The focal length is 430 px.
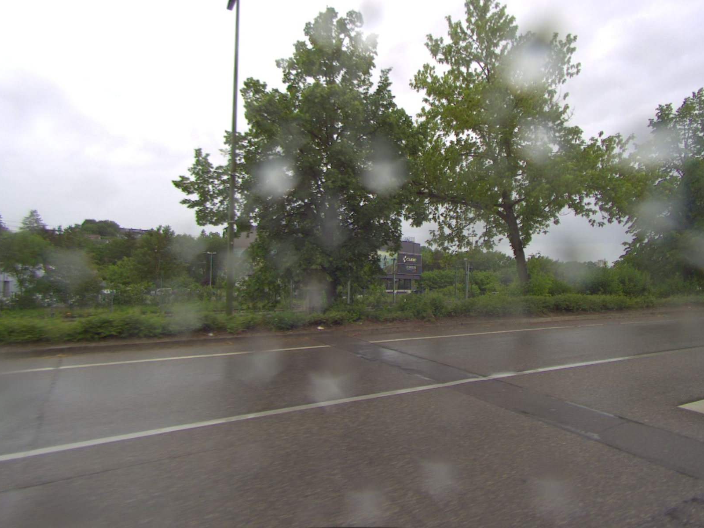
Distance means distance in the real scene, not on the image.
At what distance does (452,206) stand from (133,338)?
41.3ft

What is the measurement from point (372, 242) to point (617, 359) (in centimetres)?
738

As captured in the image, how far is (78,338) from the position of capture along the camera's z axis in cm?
771

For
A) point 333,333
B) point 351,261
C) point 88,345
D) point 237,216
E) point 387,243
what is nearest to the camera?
point 88,345

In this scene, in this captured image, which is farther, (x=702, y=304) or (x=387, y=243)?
(x=702, y=304)

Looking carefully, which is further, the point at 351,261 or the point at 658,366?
the point at 351,261

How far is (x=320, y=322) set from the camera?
10.3 metres

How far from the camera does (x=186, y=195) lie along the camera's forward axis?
1178 centimetres

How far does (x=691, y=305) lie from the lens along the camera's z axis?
1636cm

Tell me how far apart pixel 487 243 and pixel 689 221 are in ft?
30.8

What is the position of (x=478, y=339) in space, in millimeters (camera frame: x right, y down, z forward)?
(2639, 1504, 9001)

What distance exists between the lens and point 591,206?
15376 mm

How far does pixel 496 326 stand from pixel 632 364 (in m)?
4.12

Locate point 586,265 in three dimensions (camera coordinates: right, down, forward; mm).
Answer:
(9237, 78, 16942)

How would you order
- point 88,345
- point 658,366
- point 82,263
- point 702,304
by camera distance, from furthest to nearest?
point 82,263 → point 702,304 → point 88,345 → point 658,366

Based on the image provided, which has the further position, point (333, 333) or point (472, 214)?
point (472, 214)

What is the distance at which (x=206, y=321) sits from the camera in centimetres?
908

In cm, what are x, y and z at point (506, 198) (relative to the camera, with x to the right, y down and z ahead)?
(564, -230, 1578)

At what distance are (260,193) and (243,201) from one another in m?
1.34

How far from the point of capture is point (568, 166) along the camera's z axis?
14.5 meters

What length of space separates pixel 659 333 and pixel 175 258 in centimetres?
5967

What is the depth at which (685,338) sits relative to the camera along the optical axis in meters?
9.41

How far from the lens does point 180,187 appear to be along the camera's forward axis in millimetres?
11700
